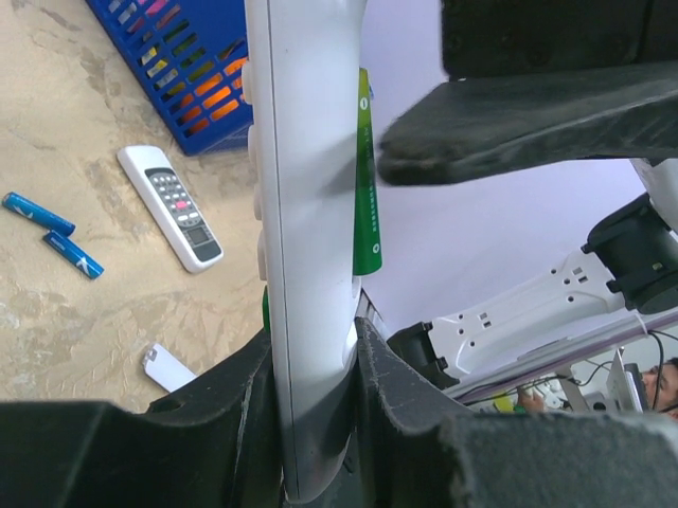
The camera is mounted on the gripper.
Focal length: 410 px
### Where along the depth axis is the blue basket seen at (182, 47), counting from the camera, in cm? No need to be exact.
44

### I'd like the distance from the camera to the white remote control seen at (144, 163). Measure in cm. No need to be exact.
39

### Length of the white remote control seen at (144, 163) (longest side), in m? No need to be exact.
0.13

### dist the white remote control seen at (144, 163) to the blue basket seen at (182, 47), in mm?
151

